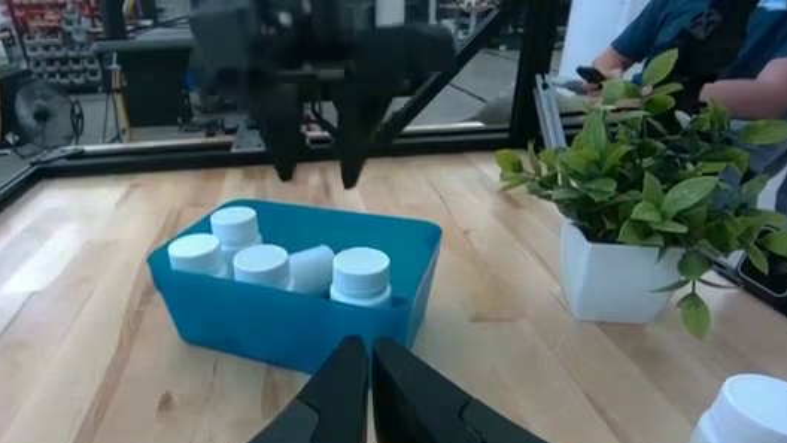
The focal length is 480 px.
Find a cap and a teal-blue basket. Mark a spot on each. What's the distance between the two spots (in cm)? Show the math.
Cap: at (361, 263), depth ≈ 31.3 cm
Teal-blue basket: at (269, 325), depth ≈ 33.1 cm
Offset across the image ≈ 7.5 cm
Depth offset = 33.1 - 31.3 = 1.8 cm
Distance = √(offset across the image² + depth offset²) = √(7.5² + 1.8²) = 7.7 cm
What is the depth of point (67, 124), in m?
3.012
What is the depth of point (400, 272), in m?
0.388
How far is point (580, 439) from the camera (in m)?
0.286
